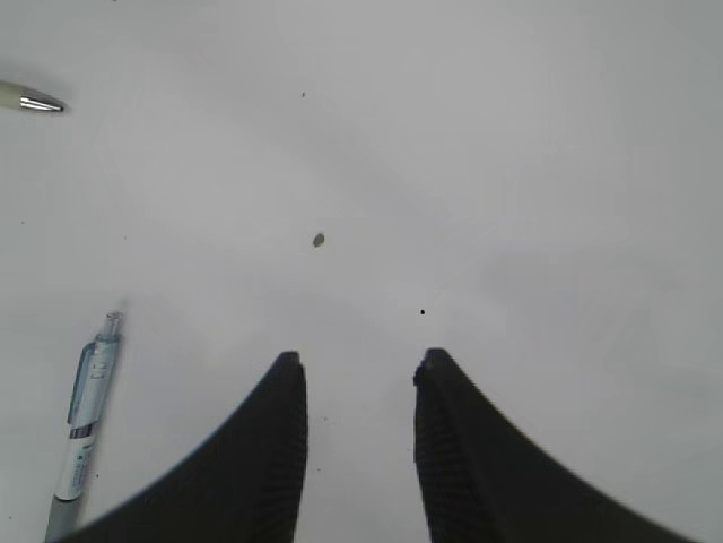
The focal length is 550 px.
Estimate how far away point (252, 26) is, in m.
0.26
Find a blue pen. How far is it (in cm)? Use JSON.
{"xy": [86, 419], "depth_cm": 27.2}
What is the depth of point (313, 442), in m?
0.29
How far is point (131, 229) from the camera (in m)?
0.27
